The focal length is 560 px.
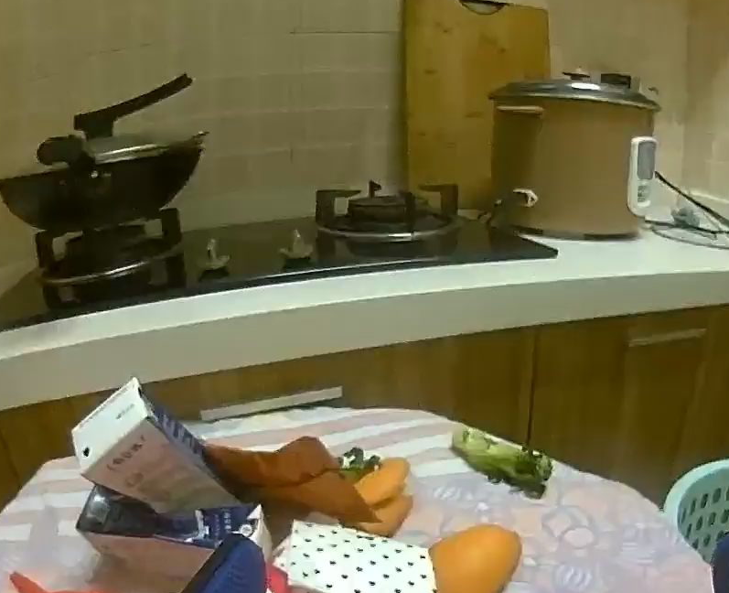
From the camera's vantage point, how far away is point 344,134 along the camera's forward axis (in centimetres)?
107.1

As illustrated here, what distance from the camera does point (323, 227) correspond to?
836 millimetres

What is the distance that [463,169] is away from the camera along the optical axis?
3.529 feet

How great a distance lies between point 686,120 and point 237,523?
1.410 meters

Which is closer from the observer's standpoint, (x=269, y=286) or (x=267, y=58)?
(x=269, y=286)

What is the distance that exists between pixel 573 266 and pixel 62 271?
66.7 centimetres

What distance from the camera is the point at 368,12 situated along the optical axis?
3.307ft

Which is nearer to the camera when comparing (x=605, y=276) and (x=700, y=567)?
(x=700, y=567)

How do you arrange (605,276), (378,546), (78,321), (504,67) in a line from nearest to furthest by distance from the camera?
(378,546), (78,321), (605,276), (504,67)

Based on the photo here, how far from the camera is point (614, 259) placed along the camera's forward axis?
2.198 ft

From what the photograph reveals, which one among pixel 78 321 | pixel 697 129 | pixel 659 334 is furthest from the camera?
pixel 697 129

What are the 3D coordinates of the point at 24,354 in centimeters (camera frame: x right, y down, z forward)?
(-32.2, 3.9, 45.4)

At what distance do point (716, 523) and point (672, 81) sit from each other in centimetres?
113.7

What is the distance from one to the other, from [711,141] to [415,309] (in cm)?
106.8

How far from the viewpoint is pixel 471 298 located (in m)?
0.559

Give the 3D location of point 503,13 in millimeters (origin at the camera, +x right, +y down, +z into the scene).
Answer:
(255, -603, 1050)

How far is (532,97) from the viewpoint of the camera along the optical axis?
0.751 m

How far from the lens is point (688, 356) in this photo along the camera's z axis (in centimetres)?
68.5

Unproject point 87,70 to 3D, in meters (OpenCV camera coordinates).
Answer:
(-0.538, -0.432, 0.909)

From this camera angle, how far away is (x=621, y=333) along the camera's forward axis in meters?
0.642

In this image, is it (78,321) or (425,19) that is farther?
(425,19)

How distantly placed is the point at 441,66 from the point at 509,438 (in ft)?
2.429

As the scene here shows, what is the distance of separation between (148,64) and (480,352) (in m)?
0.814
